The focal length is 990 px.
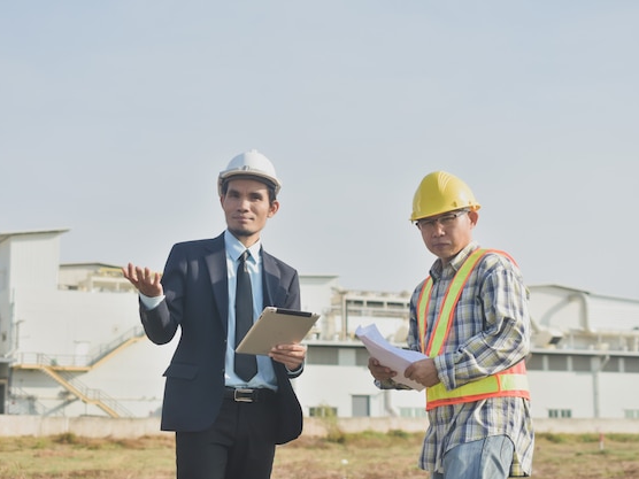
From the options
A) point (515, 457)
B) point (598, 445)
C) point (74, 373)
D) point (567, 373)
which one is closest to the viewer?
point (515, 457)

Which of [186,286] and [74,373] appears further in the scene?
[74,373]

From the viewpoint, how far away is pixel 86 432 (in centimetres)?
2972

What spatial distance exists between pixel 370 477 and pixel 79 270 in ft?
107

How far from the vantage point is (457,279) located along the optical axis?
4.66 meters

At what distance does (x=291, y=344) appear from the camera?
477 cm

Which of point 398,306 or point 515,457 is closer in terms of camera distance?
point 515,457

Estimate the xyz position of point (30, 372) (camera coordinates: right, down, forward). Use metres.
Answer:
(-12.05, 5.56, 41.39)

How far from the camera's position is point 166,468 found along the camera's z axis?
1748cm

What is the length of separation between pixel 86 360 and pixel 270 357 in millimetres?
39069

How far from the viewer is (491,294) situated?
14.7 ft

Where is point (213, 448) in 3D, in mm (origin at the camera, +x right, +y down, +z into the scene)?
(-506, 995, 4727)

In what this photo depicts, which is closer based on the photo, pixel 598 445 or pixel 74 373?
pixel 598 445

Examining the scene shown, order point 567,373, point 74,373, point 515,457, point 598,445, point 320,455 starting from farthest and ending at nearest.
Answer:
point 567,373
point 74,373
point 598,445
point 320,455
point 515,457

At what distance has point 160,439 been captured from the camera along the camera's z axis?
29999 mm

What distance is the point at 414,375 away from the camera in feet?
14.9

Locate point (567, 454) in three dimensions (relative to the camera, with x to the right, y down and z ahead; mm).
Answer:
(6294, 5462, 25325)

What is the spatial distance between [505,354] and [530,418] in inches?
14.3

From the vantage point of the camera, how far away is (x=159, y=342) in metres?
4.96

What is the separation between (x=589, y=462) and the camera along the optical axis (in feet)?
68.1

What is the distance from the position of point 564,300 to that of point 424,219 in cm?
5416

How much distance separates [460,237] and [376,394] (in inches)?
1693

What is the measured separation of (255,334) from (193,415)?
0.51 metres
